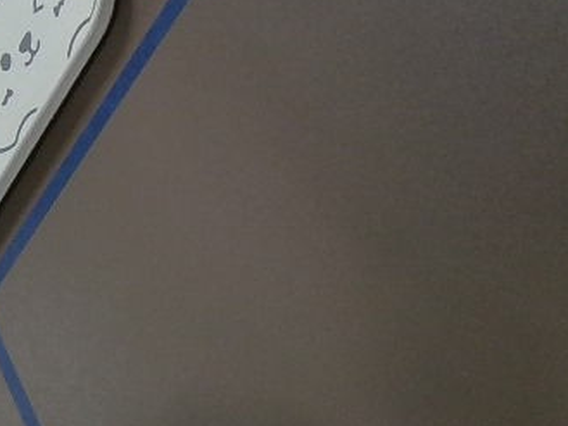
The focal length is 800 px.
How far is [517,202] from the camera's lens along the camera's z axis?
24.6 centimetres

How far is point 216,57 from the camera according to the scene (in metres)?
0.323

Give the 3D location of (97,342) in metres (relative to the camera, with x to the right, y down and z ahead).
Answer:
(-0.084, 0.058, 0.352)

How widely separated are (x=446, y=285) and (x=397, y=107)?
61 mm

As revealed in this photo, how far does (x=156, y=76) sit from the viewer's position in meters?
0.343

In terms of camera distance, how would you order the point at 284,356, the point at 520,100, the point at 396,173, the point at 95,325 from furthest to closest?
the point at 95,325 → the point at 284,356 → the point at 396,173 → the point at 520,100

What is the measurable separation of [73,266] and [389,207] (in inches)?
6.53

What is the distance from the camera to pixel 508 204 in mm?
248

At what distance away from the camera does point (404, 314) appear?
26.5 centimetres

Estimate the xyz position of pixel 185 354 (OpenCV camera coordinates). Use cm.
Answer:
(-4.0, 5.7, 31.9)

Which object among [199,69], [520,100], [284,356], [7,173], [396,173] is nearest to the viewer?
[520,100]

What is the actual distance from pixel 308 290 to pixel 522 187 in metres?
0.082

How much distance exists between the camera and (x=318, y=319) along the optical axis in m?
0.284

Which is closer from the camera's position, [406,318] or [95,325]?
[406,318]

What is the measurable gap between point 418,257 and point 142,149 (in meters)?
0.139

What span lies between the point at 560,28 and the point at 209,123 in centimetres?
13.7

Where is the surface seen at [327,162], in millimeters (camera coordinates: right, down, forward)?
(15, -18, 288)

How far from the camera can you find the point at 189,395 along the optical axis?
1.037 feet

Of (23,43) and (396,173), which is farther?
(23,43)

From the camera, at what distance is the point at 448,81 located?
26.3cm

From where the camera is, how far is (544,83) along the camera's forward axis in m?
0.245

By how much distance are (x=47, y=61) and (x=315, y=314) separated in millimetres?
198

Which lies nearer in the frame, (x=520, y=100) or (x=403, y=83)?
(x=520, y=100)
